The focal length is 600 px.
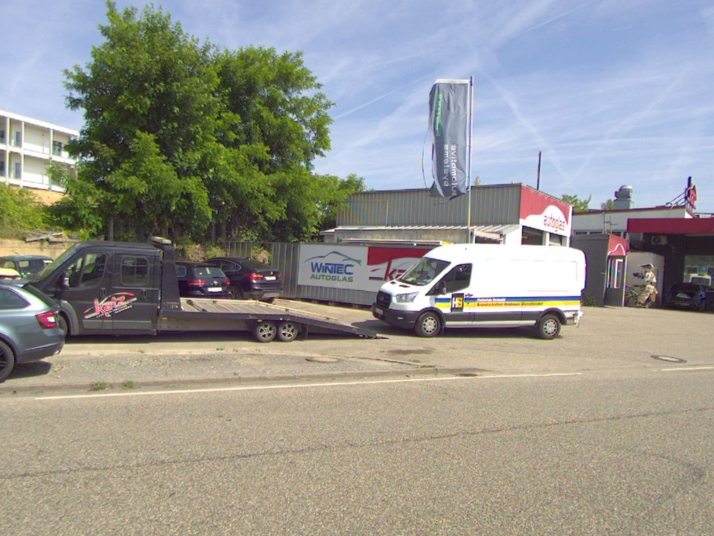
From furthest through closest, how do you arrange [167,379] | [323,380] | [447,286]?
[447,286] → [323,380] → [167,379]

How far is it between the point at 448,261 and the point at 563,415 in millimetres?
8828

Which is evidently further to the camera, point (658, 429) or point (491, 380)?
point (491, 380)

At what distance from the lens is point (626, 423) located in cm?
741

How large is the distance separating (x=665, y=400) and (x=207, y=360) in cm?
726

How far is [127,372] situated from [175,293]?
12.4 ft

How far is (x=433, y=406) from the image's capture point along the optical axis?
799cm

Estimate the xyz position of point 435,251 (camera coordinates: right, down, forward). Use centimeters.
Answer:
(212, -42, 1693)

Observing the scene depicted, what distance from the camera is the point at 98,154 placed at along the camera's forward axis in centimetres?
1994

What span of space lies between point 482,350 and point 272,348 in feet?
16.4

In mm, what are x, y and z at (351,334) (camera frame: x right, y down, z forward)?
(-159, 1614, 15205)

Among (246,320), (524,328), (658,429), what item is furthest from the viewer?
(524,328)

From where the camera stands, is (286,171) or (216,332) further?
(286,171)

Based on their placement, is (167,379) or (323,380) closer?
(167,379)

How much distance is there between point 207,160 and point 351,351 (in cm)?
1269

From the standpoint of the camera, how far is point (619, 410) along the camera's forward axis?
8.20 meters

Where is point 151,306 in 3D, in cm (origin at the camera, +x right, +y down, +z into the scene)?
(-448, 81, 1254)

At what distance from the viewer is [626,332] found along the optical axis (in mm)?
19255

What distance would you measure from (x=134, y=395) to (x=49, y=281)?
5129 mm

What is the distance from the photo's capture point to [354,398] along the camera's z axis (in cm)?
816

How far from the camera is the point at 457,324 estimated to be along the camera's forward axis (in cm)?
1815

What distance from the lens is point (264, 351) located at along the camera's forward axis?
38.7 feet

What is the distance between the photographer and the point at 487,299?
16.8m
